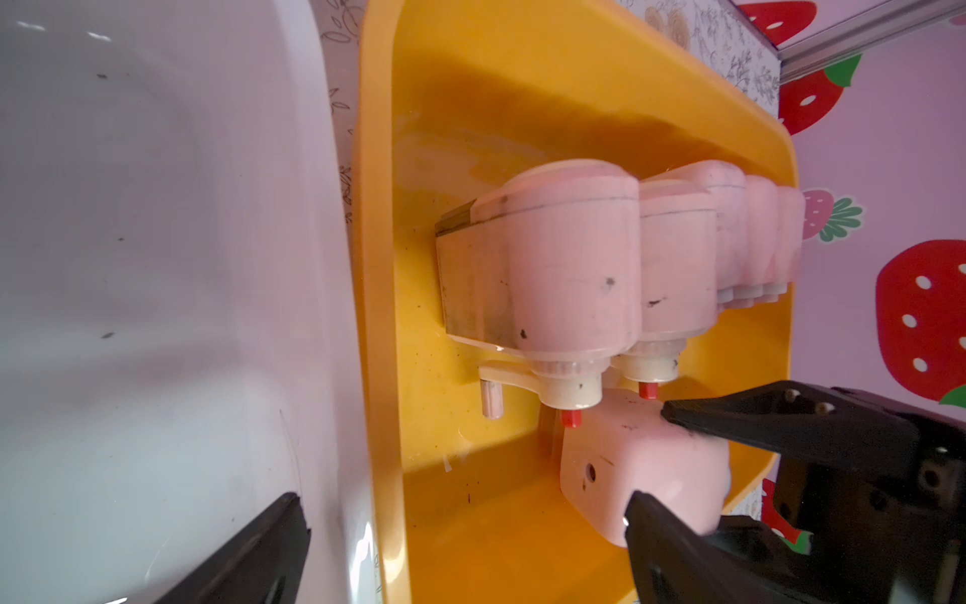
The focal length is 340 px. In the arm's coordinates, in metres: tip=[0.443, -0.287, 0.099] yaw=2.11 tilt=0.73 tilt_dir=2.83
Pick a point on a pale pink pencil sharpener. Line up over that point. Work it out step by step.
Pale pink pencil sharpener: at (629, 451)
Where the gripper would land: (379, 425)
Offset right in the picture ≈ 0.103 m
Offset up in the picture ≈ -0.015 m
Picture right, in the arm's axes = (cos(yaw), sin(yaw)) = (cos(2.11), sin(2.11)) = (-0.513, 0.858)
Picture up, in the arm's axes = (-sin(yaw), cos(yaw)) = (-0.858, -0.513)
Move = offset right × picture right + offset up × picture up = 0.103 × (-0.513, 0.858) + (-0.015) × (-0.858, -0.513) = (-0.040, 0.096) m
New position = tip + move = (0.443, -0.287) + (-0.040, 0.096) = (0.403, -0.191) m
Length of the move = √((-0.040)² + 0.096²) = 0.104 m
Lined up to begin with (within 0.02 m)? 0.104 ≥ 0.02, so no
